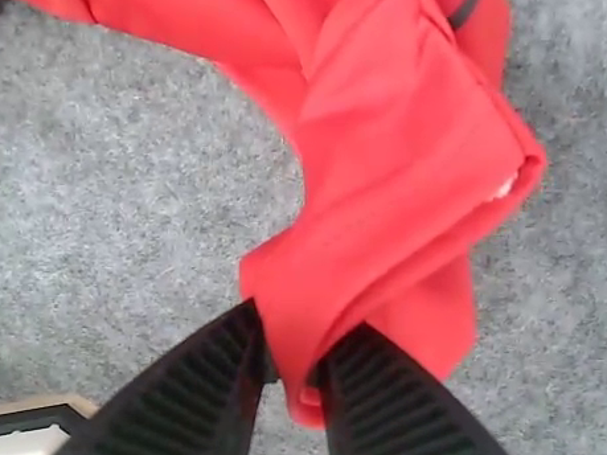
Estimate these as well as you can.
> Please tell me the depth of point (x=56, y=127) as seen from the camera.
roughly 7.7 inches
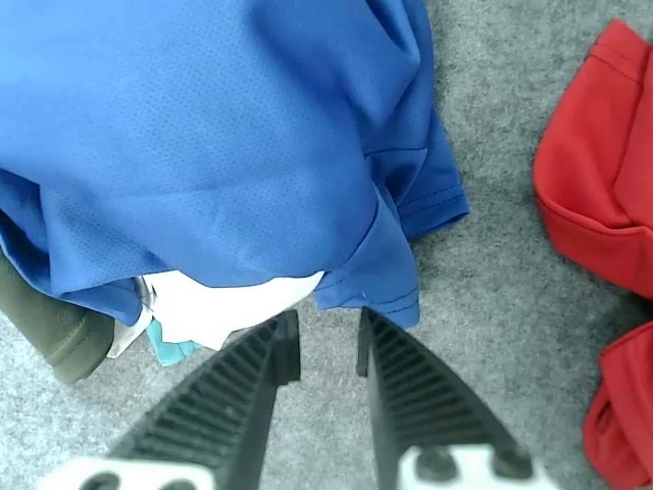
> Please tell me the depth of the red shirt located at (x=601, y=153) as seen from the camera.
roughly 8.7 inches
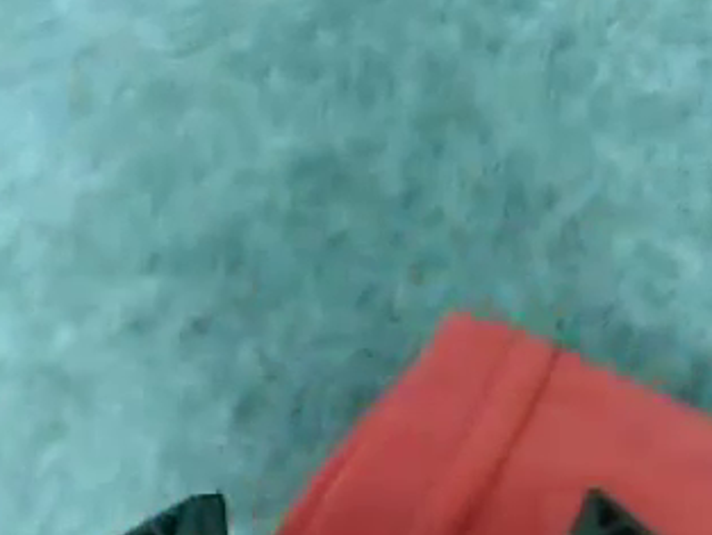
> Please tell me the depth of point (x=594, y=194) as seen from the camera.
roughly 6.7 inches
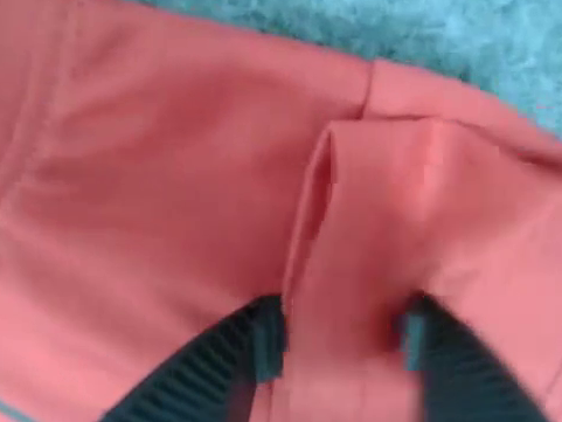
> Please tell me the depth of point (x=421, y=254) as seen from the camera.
roughly 4.6 inches
